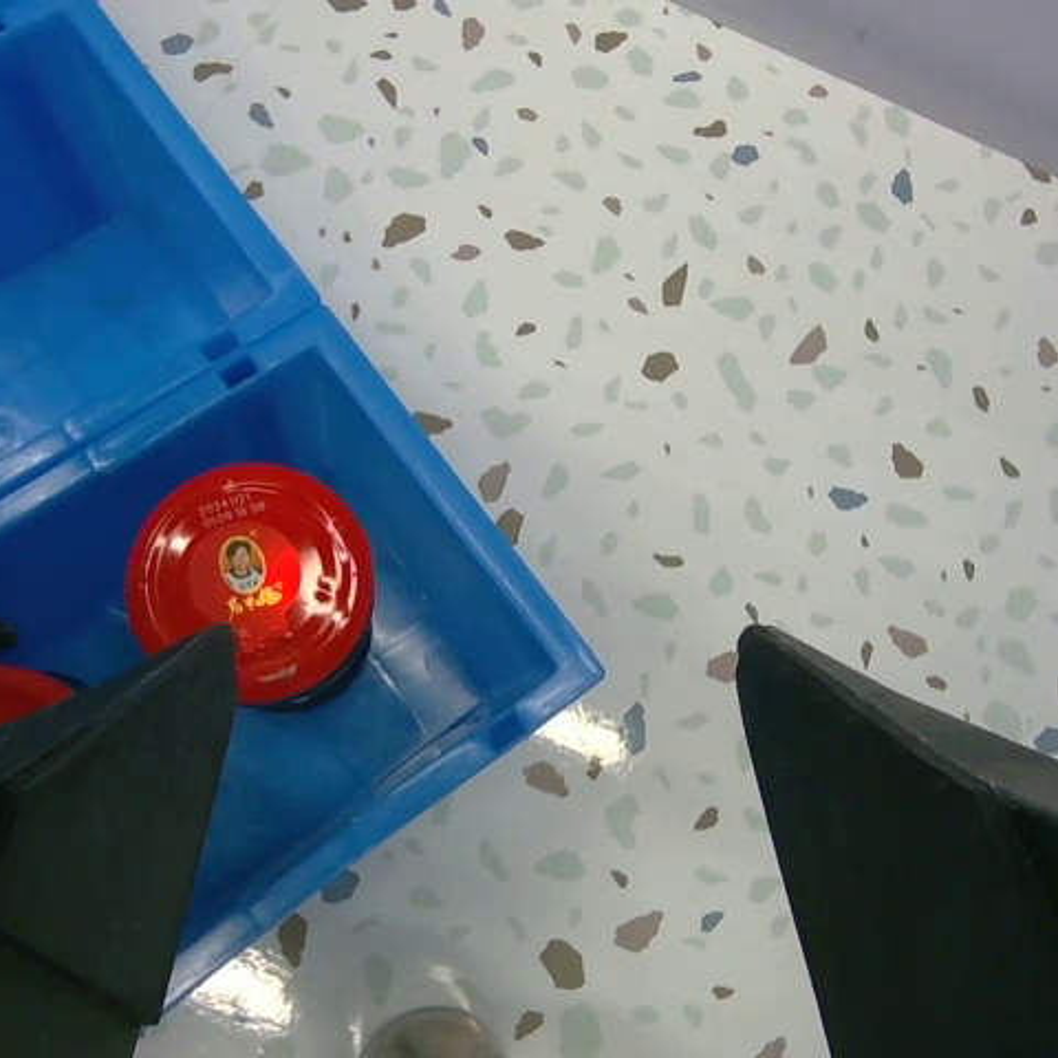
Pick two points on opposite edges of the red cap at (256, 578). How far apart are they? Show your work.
Real span ≈ 6.7 cm
Endpoints: (148, 518), (364, 639)
Span in pixels = √((364 − 148)² + (639 − 518)²) = 248 px
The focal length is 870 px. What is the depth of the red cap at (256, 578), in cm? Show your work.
Distance from the camera = focal length × real span ÷ span in pixels = 870 × 6.7 ÷ 248 = 23.5 cm
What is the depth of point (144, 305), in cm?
38.8
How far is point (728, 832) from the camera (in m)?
0.372
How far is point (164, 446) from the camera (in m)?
0.271
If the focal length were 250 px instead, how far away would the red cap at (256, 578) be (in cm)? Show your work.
Distance from the camera = focal length × real span ÷ span in pixels = 250 × 6.7 ÷ 248 = 6.8 cm
